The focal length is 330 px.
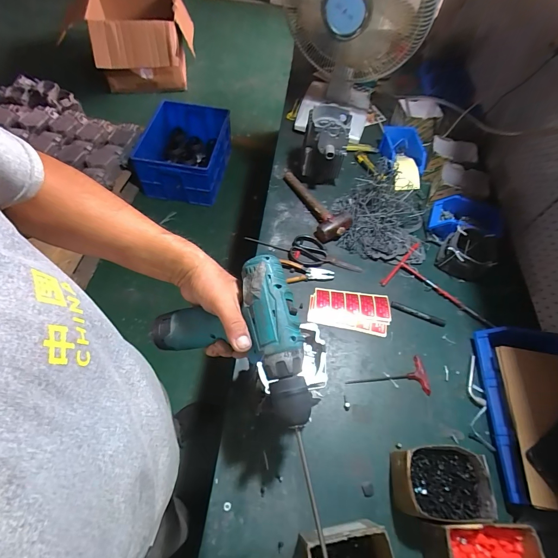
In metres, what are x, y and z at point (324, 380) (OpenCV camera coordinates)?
(0.074, 0.164, 0.526)

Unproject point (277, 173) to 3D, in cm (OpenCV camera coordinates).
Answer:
(-0.5, -35.1, 108.3)

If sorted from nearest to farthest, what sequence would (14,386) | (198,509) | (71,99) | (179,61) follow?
(14,386), (198,509), (71,99), (179,61)

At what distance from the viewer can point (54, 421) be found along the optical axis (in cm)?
20.5

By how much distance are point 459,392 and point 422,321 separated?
0.586 ft

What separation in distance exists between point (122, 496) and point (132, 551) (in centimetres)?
7.7

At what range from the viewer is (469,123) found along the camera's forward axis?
3.298 ft

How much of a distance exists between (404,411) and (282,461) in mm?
283

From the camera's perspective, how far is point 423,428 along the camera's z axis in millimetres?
692

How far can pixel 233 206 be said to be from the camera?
1.993 metres

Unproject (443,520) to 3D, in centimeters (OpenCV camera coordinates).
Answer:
(27.9, 40.8, 55.0)

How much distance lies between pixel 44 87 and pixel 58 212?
2367mm

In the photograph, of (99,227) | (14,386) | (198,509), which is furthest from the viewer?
(198,509)

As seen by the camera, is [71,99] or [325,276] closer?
[325,276]

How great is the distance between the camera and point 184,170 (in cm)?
174.0

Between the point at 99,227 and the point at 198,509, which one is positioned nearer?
the point at 99,227

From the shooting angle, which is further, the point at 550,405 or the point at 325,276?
the point at 325,276

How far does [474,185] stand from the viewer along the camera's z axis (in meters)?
1.097

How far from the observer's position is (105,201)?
0.377 metres

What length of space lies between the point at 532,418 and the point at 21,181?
875 mm

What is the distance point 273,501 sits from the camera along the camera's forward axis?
0.605 meters

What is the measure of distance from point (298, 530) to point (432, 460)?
0.902 feet

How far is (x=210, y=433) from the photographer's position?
51.85 inches
